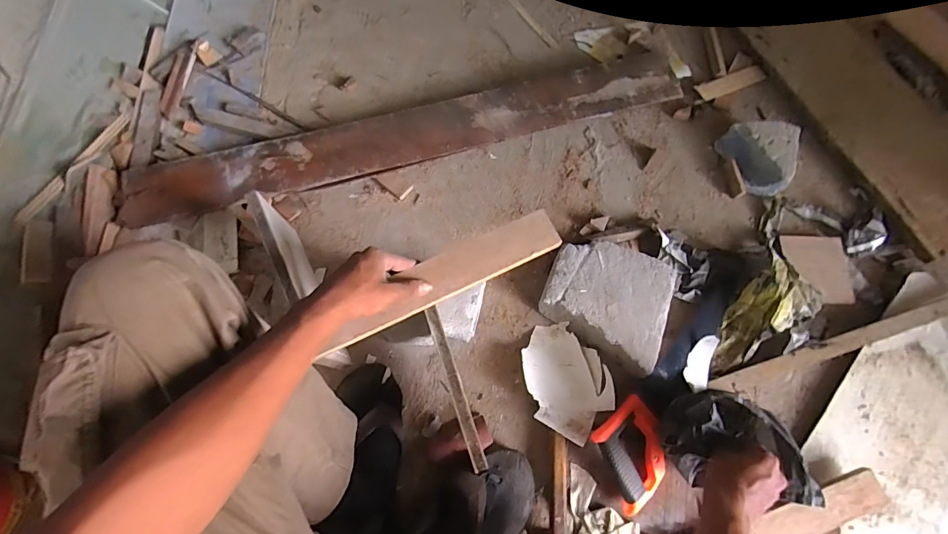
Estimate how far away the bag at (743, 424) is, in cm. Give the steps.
Endpoints: (667, 407), (824, 505)
Physical size ~ 24.9 cm
Apparent size = sqrt((824 - 667)**2 + (505 - 407)**2) = 185 px
Focal length ~ 420 px
Distance = focal length * physical size / apparent size = 420 * 24.9 / 185 = 56.5 cm
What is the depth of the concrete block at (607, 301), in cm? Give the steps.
Endpoints: (546, 280), (667, 324)
Physical size ~ 21.8 cm
Apparent size = sqrt((667 - 546)**2 + (324 - 280)**2) = 129 px
Distance = focal length * physical size / apparent size = 420 * 21.8 / 129 = 71.0 cm
